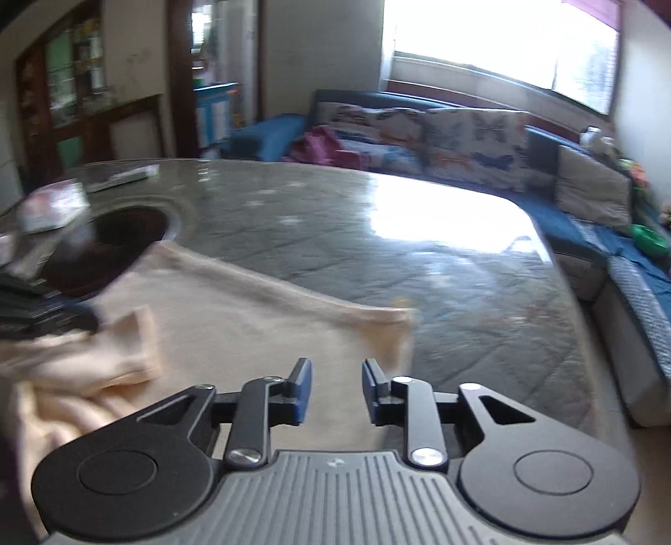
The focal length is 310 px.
From where this photo was taken, how far away is the point at (x=454, y=53)?
A) 181.7 centimetres
B) 305.8 centimetres
A

From where this photo was taken, how far away is the point at (x=439, y=246)?
A) 11.4 centimetres
B) 34.3 centimetres
C) 19.8 centimetres
D) 59.4 centimetres
B

From where this photo was taken, how far away is the point at (x=286, y=135)?
A) 138.4 centimetres
B) 13.3 centimetres
C) 29.0 centimetres
D) 63.4 centimetres
A

